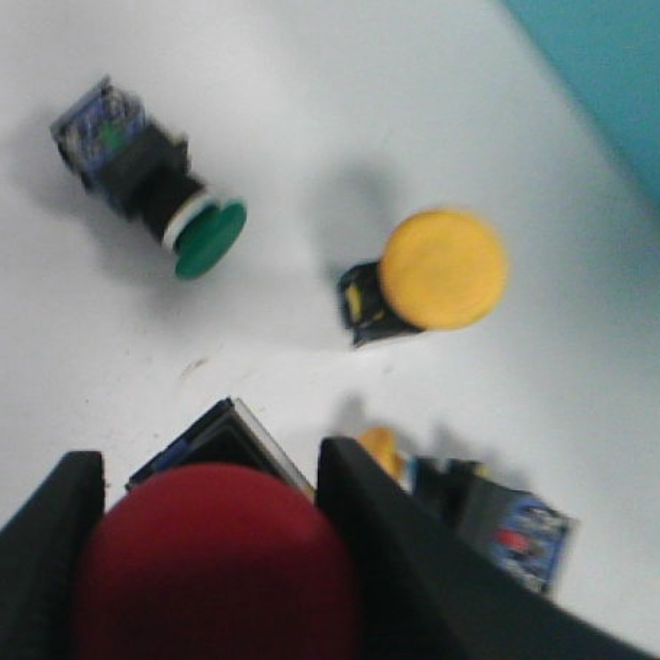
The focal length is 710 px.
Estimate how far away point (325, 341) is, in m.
0.291
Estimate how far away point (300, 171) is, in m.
0.304
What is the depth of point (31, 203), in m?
0.291
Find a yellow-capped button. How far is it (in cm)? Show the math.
Location: (446, 260)
Endpoints: (379, 269), (508, 269)
Size in pixels = 508 − 379 = 129 px
True size ≈ 3.9 cm
Distance from the camera = focal length × true size / size in pixels = 710 × 3.9 / 129 = 21.5 cm
